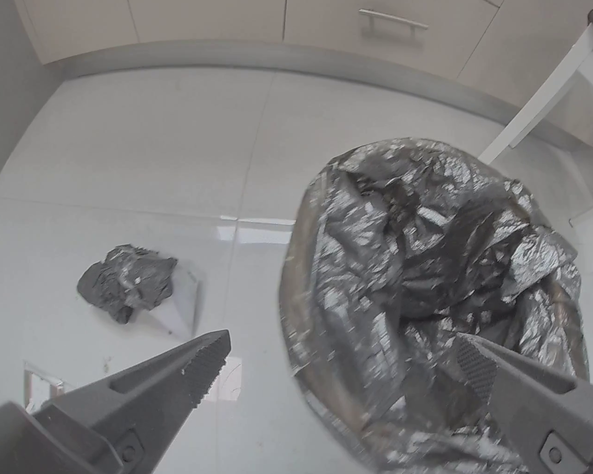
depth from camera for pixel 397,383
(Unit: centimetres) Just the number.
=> 9.9
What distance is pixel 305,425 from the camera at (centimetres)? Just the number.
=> 29.3
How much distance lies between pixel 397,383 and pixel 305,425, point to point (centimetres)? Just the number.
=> 28.0
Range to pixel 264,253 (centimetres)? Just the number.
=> 39.4
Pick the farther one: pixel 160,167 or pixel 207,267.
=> pixel 160,167
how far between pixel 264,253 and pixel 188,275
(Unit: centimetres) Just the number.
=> 12.3
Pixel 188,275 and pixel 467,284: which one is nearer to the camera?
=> pixel 467,284
